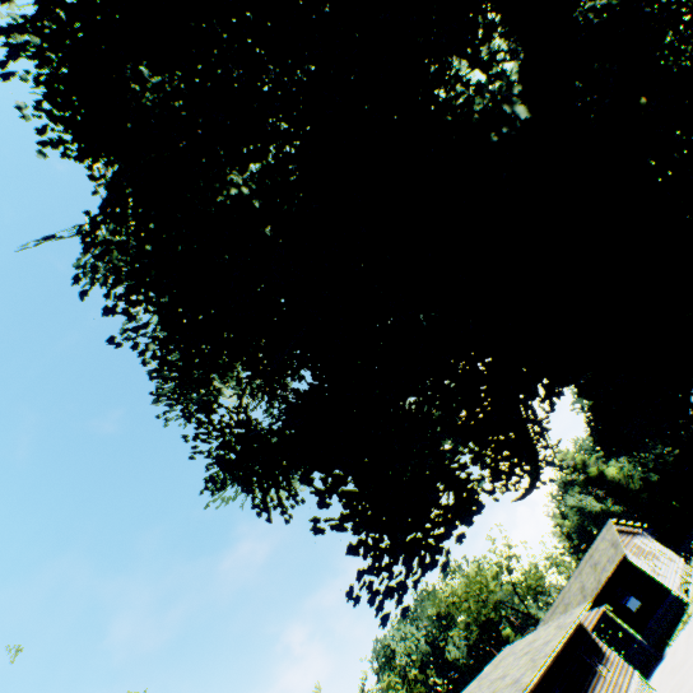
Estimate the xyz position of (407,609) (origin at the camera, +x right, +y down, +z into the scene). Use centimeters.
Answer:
(165, 717, 1062)

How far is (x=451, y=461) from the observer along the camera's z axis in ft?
46.4

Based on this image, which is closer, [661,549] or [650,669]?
[650,669]

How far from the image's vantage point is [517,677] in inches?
675

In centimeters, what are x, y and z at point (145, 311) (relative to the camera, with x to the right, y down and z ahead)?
(-614, -103, 1296)

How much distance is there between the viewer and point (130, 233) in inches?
666

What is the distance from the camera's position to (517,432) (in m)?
12.0

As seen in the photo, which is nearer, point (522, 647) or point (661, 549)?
point (522, 647)

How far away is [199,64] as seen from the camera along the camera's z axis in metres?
12.2

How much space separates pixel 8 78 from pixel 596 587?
40644 millimetres

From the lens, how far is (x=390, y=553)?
1339 cm

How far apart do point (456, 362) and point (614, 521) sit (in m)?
34.3

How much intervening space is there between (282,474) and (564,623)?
61.6ft

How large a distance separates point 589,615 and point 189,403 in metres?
27.7

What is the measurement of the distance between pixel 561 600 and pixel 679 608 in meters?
8.90

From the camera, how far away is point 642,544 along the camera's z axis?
108ft

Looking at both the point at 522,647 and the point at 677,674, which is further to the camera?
the point at 522,647

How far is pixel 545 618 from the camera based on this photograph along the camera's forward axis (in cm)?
3503

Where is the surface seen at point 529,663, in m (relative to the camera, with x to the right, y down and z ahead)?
(8.72, 15.13, 18.18)

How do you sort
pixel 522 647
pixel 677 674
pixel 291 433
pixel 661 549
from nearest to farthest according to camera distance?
pixel 291 433 < pixel 677 674 < pixel 522 647 < pixel 661 549

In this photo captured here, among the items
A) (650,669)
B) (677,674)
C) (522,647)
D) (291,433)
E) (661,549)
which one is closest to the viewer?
(291,433)

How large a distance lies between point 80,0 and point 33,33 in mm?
1411

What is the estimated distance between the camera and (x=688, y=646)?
64.5 feet
